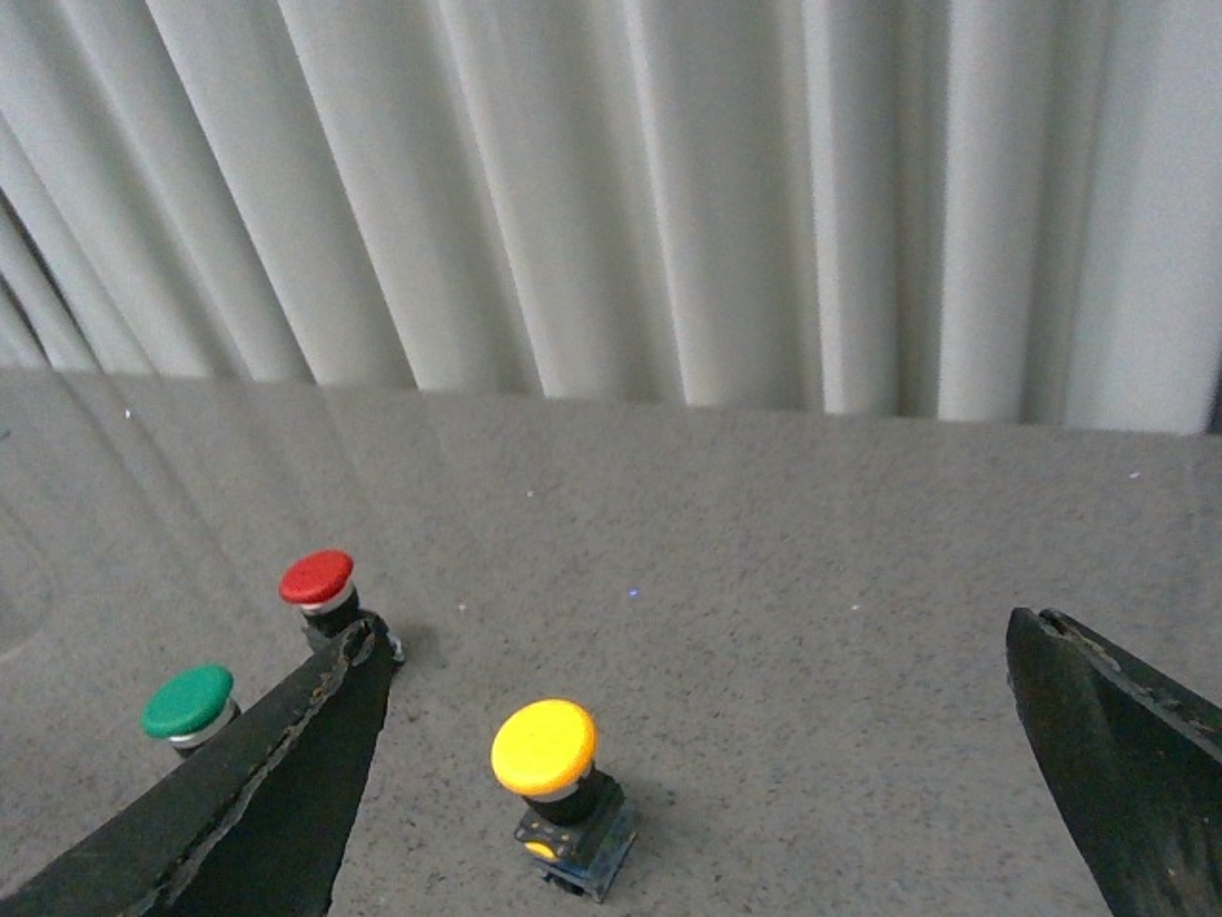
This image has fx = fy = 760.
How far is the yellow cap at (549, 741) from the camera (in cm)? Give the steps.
True size ~ 3.8 cm
Edge pixels: (505, 786), (582, 709)
Size in pixels = sqrt((582 - 505)**2 + (786 - 709)**2) = 109 px
Depth = focal length * true size / size in pixels = 760 * 3.8 / 109 = 26.5 cm
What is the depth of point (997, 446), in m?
0.50
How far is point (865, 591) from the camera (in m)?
0.41
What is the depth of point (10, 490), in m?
0.76
